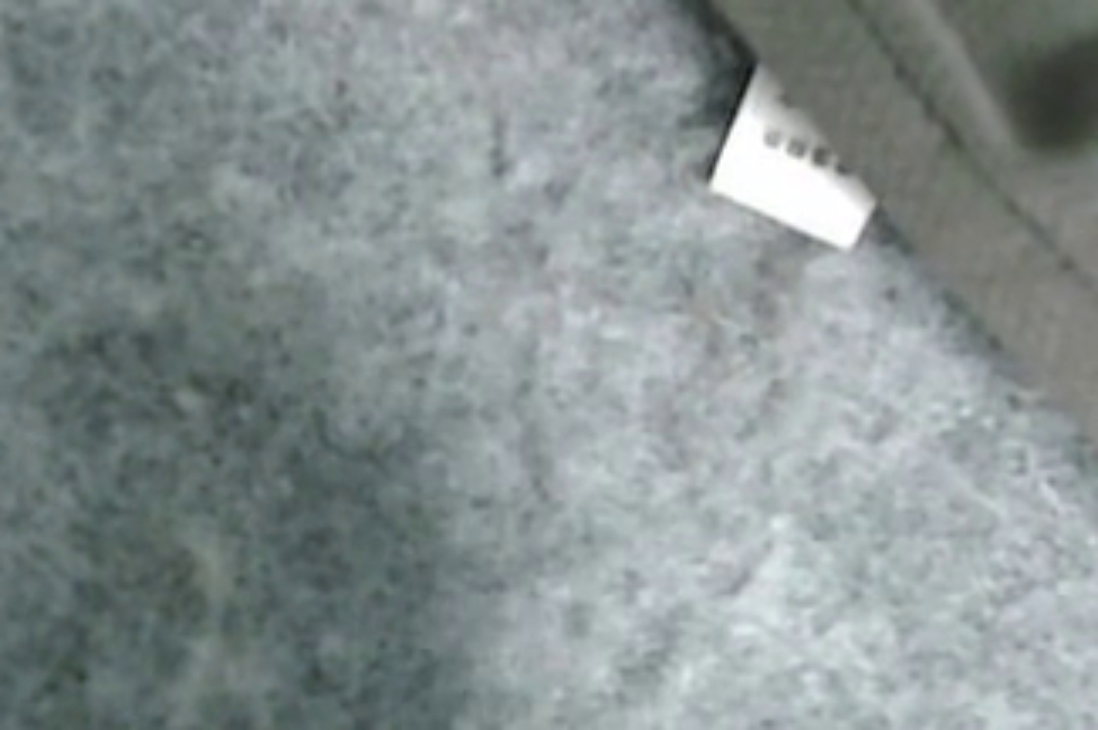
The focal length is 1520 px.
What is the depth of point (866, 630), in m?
0.136
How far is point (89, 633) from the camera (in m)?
0.129
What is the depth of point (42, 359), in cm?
13.0
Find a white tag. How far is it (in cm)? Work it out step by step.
Location: (792, 157)
Edges: (729, 127), (870, 193)
Size in pixels = sqrt((870 - 729)^2 + (193 - 127)^2) = 156 px
Physical size ≈ 1.4 cm
Depth = focal length * physical size / size in pixels = 1520 * 1.4 / 156 = 13.6 cm
